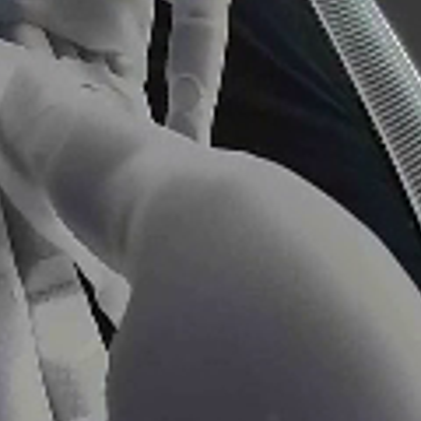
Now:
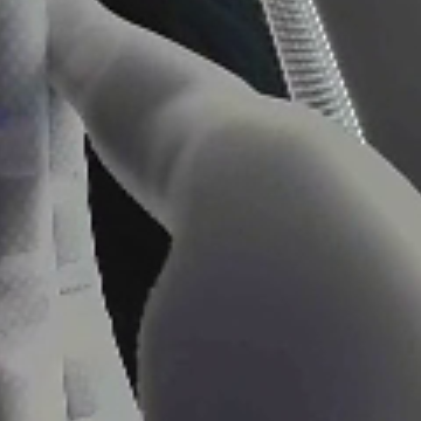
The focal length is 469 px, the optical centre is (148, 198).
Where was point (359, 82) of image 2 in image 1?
[399, 11]
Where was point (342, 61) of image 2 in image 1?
out of view
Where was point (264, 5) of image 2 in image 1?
out of view
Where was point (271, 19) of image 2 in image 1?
out of view
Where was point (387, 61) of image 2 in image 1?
out of view
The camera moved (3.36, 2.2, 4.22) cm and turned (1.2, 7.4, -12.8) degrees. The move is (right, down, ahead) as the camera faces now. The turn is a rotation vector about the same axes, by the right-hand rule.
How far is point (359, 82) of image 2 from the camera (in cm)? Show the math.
Match in image 1: (399, 11)
Lens distortion: too large to triangulate
Estimated depth ≈ 158.6 cm
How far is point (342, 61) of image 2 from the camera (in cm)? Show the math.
Match in image 1: out of view, so can't triangulate
Estimated depth ≈ 165.3 cm
